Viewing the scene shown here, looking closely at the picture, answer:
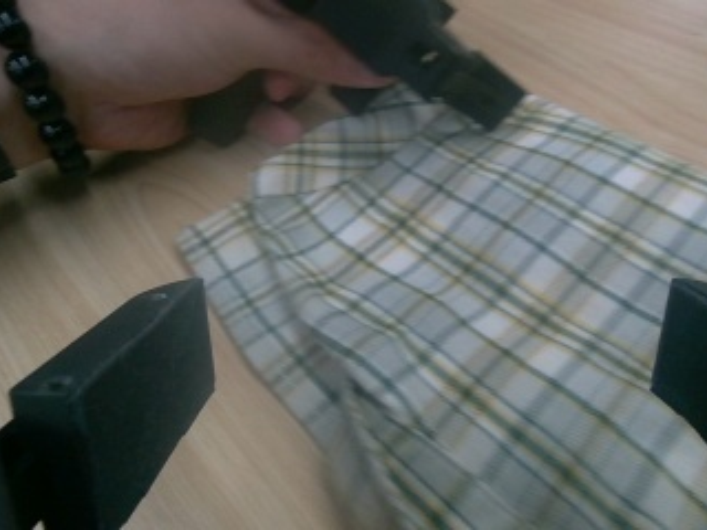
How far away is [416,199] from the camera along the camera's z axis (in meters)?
0.200

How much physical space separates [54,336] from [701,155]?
278 mm

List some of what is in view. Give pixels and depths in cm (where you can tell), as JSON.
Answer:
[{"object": "bead bracelet", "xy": [34, 100]}, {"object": "plaid cloth", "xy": [522, 299], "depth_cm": 16.7}]

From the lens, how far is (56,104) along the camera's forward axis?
0.602ft

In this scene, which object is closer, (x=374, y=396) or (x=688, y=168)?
(x=374, y=396)

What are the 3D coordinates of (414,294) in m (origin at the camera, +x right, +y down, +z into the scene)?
(0.022, 0.011, 0.175)

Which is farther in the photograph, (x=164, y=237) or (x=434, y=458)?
(x=164, y=237)

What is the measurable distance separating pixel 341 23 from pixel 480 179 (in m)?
0.081

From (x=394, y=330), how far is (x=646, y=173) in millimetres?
133

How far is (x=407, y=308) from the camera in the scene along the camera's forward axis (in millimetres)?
172

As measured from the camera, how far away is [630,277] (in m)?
0.167

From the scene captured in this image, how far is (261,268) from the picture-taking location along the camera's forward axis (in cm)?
19.0

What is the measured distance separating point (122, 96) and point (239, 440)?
138 millimetres

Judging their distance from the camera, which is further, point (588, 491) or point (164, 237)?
point (164, 237)

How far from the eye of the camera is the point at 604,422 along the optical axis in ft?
0.460

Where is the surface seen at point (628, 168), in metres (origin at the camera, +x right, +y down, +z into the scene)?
(0.120, -0.042, 0.200)

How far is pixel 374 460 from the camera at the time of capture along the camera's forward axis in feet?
0.463

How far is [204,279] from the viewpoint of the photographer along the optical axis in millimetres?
190
